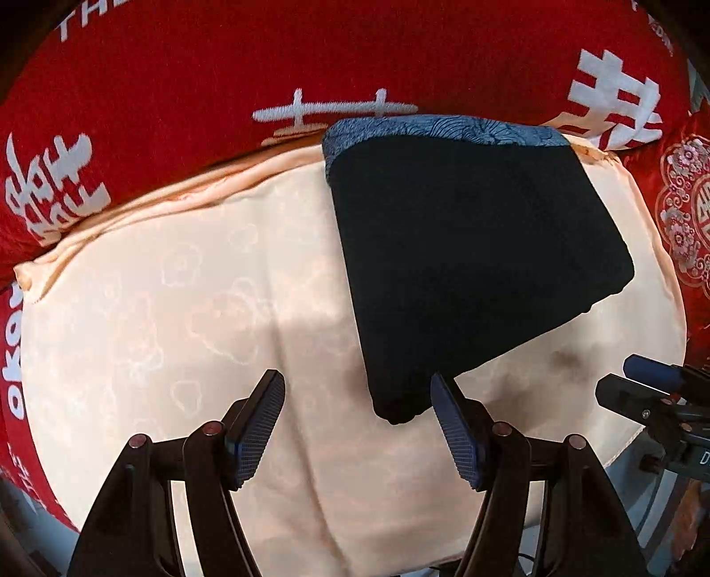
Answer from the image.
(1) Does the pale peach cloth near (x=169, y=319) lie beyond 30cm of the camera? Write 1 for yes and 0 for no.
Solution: 0
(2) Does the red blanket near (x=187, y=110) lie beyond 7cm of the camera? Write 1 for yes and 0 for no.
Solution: 1
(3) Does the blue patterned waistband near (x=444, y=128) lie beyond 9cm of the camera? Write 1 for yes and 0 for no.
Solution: 1
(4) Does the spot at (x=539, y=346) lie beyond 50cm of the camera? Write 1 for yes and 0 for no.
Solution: 0
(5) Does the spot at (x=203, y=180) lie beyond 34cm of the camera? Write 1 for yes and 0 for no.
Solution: 0
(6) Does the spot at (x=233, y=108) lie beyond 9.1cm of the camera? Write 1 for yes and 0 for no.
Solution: 1
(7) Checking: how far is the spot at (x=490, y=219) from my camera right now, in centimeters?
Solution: 19.2
